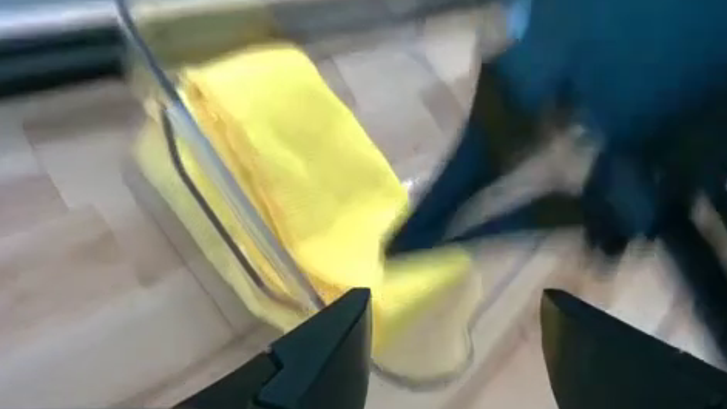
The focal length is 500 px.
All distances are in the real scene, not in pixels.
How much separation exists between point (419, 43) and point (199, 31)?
16.5cm

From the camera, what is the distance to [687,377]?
6.1cm

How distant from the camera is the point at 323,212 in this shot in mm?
230

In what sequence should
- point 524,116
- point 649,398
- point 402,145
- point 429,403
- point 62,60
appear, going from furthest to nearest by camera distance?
1. point 402,145
2. point 429,403
3. point 62,60
4. point 524,116
5. point 649,398

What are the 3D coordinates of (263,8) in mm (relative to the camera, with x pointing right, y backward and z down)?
(-58, -306, -116)

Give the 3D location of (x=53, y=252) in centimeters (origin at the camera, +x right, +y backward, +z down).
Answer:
(-12.5, -21.3, 2.0)

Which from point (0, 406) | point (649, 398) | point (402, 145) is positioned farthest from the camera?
point (402, 145)

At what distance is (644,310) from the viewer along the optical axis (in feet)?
1.31

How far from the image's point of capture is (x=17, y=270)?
0.20 m

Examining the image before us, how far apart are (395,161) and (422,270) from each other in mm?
117

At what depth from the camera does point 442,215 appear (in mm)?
160

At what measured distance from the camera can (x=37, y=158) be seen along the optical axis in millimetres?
224

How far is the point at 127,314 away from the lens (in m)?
0.22

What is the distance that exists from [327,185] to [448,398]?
0.14m

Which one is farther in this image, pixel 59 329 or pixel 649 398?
pixel 59 329

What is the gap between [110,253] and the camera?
8.77 inches

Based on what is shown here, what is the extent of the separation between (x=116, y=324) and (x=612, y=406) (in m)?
0.20

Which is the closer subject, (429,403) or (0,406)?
(0,406)

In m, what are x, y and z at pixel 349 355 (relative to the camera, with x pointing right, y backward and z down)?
(-0.002, -0.083, 0.025)

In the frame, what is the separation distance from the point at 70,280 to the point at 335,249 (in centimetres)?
10.7

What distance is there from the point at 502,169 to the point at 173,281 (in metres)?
0.16

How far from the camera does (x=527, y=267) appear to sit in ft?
1.14

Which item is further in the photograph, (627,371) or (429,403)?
(429,403)
